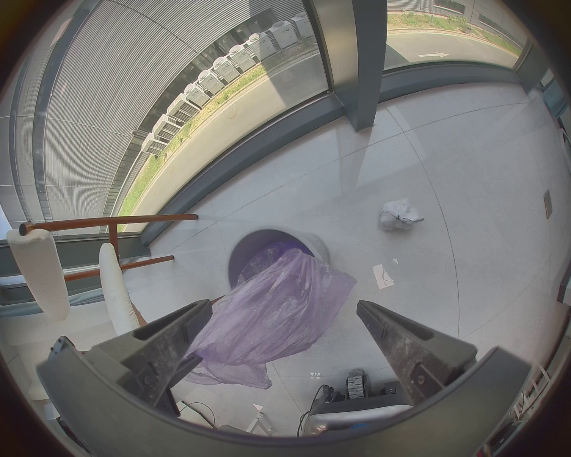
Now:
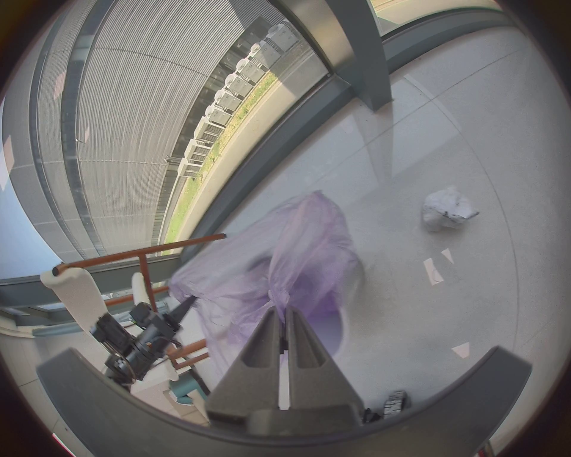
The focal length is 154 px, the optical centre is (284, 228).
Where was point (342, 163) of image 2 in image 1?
[320, 168]
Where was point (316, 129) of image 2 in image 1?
[303, 135]
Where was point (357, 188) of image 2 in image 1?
[328, 190]
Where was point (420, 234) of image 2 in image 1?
[374, 232]
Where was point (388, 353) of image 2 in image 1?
[344, 332]
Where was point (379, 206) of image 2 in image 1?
[344, 207]
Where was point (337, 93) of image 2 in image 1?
[329, 110]
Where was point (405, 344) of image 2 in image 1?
[359, 324]
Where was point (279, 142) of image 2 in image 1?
[269, 138]
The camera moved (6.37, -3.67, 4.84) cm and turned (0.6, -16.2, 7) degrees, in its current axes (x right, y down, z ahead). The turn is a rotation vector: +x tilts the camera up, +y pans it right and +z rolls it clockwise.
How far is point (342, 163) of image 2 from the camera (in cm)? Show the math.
Same point in image 1: (320, 168)
Lens distortion: too large to triangulate
Depth ≈ 37.4 cm
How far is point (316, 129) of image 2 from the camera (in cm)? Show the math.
Same point in image 1: (303, 135)
Lens distortion: too large to triangulate
Depth ≈ 39.9 cm
